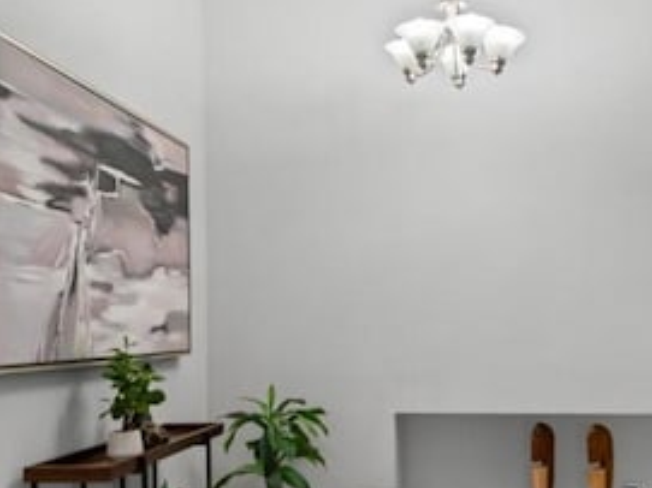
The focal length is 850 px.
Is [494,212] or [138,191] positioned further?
[494,212]

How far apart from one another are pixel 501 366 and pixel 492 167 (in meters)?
1.05

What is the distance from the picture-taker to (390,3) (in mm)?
4547

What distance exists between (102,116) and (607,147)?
8.22 feet

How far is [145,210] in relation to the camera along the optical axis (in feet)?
12.1

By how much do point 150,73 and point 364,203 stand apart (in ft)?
4.05

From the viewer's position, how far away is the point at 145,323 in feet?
12.0

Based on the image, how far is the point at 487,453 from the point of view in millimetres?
4617

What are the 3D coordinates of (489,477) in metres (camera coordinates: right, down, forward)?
(0.91, 1.30, 4.61)

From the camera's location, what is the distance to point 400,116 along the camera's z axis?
4502 mm

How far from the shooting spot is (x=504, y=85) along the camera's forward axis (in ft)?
14.6

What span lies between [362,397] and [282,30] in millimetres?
1980

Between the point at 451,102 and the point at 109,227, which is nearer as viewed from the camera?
the point at 109,227

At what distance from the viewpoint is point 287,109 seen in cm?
460

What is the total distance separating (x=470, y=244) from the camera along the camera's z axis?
14.5 feet

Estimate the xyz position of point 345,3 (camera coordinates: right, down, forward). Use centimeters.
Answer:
(12, -126, 458)

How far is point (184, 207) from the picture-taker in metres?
4.16

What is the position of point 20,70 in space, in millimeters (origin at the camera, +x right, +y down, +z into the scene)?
(-897, -515, 2759)

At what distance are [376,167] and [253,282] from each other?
34.8 inches

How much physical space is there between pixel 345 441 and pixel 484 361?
0.84 meters

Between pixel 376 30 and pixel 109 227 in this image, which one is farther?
pixel 376 30
